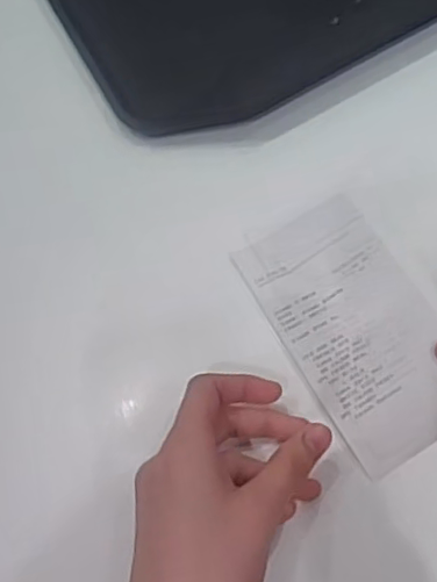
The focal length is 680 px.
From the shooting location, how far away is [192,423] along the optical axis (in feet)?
1.025

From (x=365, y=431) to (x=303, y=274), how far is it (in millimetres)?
93

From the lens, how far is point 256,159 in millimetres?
420

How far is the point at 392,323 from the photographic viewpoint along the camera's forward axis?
36.3 cm

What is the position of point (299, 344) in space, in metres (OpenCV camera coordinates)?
(0.044, 0.029, 0.370)

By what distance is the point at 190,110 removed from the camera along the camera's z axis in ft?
1.422

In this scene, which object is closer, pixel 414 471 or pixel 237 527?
pixel 237 527

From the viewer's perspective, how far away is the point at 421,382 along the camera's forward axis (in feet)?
1.142

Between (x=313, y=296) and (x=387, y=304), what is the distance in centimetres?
4.1

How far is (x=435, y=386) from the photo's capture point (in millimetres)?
346

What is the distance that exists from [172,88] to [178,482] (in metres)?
0.254

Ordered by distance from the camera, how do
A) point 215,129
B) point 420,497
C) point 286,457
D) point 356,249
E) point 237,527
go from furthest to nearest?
point 215,129 → point 356,249 → point 420,497 → point 286,457 → point 237,527

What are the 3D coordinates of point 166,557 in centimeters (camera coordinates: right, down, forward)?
(-2.0, 10.6, 28.2)

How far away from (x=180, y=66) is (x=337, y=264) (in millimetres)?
169

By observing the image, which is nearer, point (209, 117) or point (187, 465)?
point (187, 465)

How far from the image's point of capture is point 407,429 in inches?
13.64

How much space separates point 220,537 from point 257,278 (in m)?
0.152

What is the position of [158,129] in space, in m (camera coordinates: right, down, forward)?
(-0.036, -0.101, 0.432)

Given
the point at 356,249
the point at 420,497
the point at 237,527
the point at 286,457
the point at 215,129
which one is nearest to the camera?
the point at 237,527

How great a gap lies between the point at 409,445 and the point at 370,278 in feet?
0.303

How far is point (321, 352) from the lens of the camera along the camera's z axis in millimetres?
367

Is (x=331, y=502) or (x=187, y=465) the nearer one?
(x=187, y=465)

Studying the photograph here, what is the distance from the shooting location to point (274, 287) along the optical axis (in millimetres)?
383
